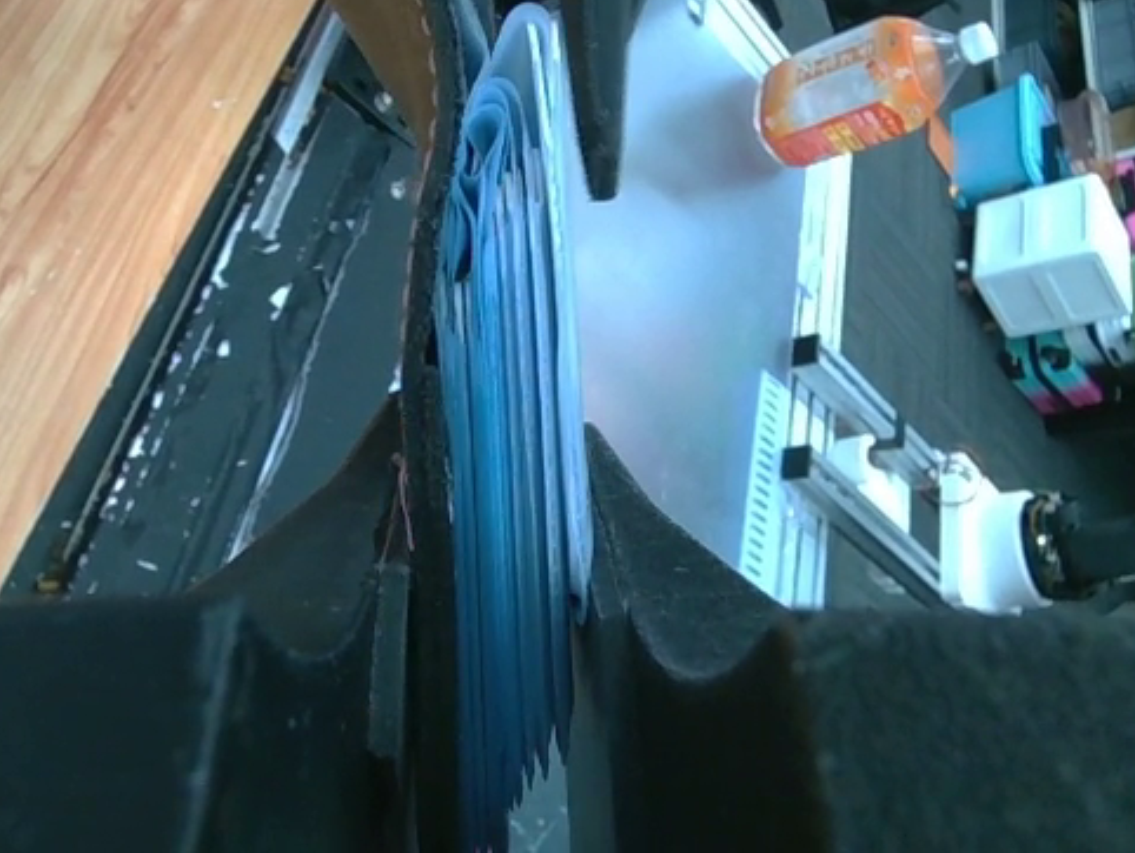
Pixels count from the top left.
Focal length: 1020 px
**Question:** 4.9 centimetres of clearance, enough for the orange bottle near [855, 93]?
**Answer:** No

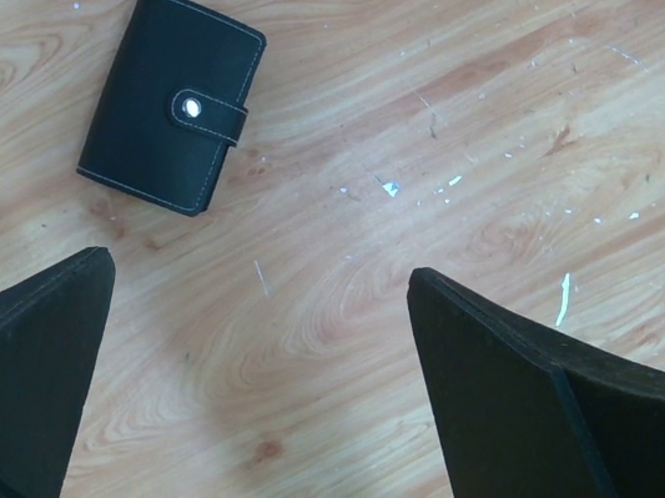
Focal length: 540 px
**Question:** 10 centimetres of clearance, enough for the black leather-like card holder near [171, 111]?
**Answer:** Yes

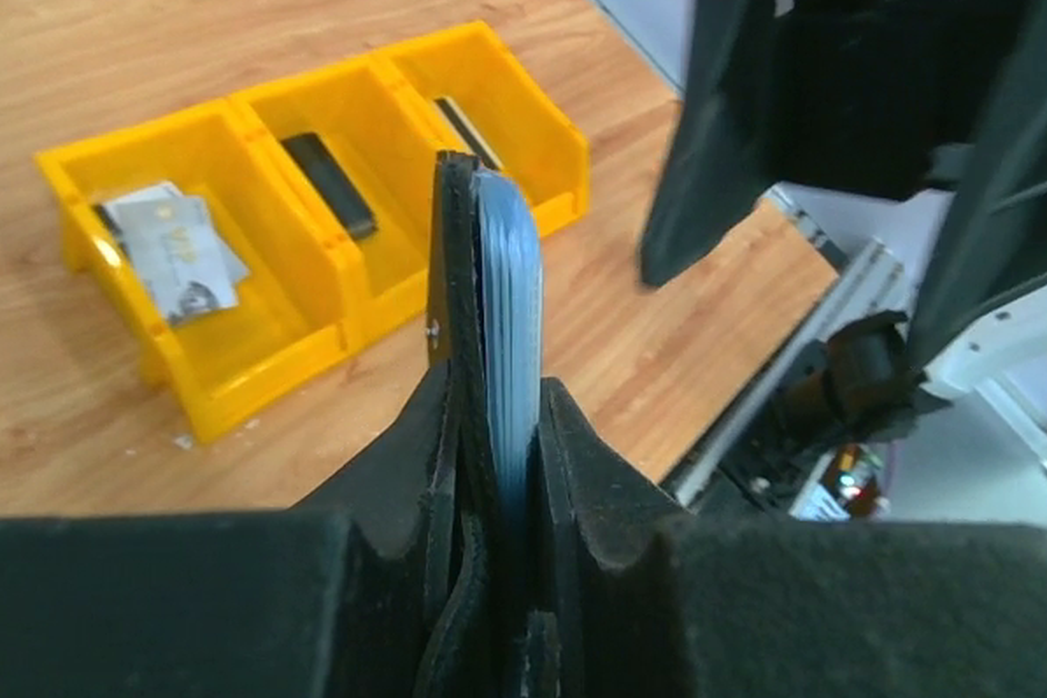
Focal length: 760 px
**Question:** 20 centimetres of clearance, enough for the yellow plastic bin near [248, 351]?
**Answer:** Yes

